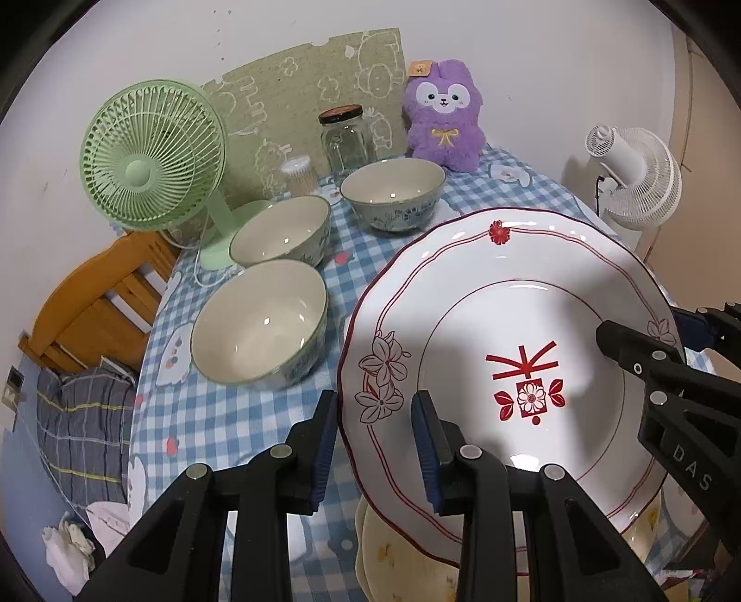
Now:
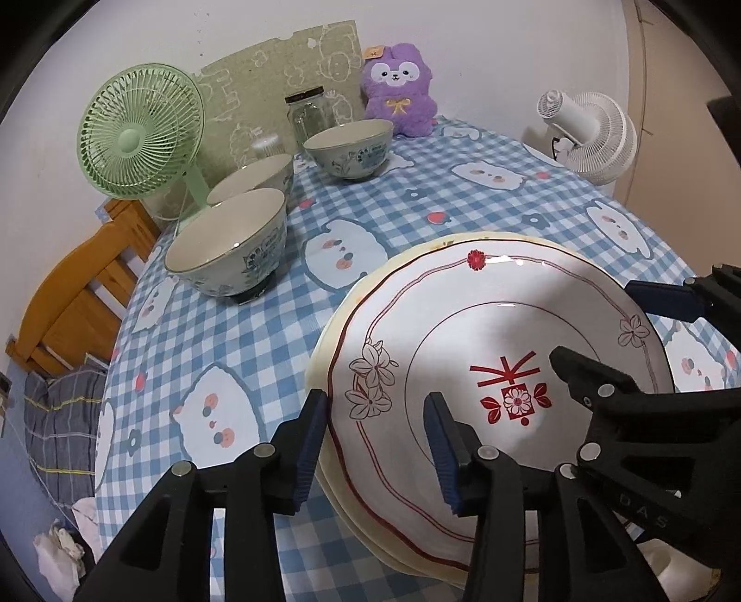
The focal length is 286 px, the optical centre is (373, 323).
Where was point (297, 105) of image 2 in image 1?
[332, 127]
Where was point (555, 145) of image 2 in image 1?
[599, 184]
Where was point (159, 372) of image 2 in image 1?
[191, 443]
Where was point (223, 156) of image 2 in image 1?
[248, 174]
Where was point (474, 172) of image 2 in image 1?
hidden
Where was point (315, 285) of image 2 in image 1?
hidden
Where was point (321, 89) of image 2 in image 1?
[359, 110]
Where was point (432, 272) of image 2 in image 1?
moved
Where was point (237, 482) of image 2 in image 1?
on the gripper
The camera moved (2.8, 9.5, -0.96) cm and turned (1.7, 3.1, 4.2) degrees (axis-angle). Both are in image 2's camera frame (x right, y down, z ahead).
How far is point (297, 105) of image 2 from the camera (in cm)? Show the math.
Match in image 1: (332, 127)
Lens distortion: too large to triangulate
Depth ≈ 37.6 cm
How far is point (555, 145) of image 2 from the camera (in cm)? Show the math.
Match in image 1: (599, 184)
Lens distortion: too large to triangulate
Depth ≈ 50.3 cm
